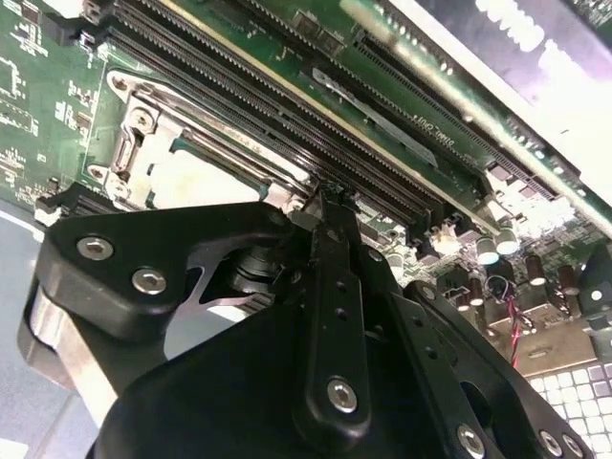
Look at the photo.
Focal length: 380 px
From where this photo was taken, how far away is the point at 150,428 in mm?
51 millimeters
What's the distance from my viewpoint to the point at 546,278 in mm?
168 millimeters
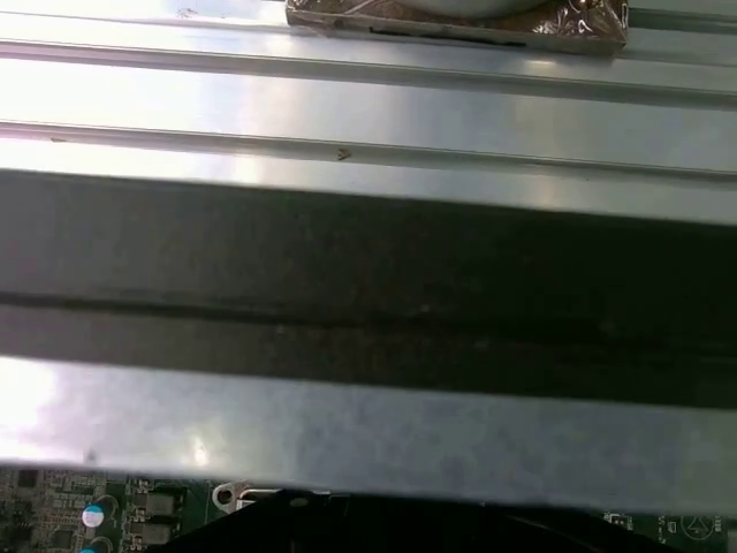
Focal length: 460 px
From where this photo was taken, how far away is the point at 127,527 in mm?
168 millimeters
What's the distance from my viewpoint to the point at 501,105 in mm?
213 millimeters
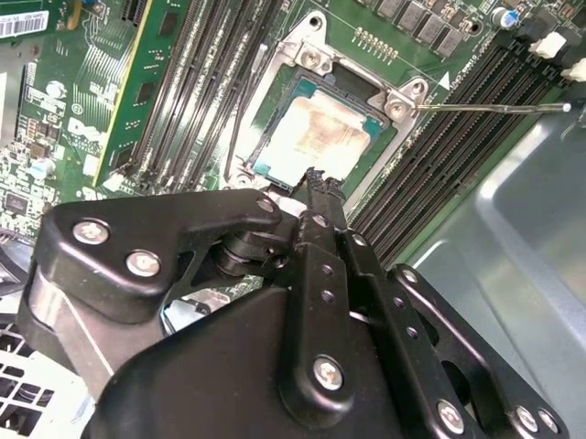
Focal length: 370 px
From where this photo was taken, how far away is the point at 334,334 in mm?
72 millimeters
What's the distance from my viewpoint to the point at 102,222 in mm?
73 millimeters
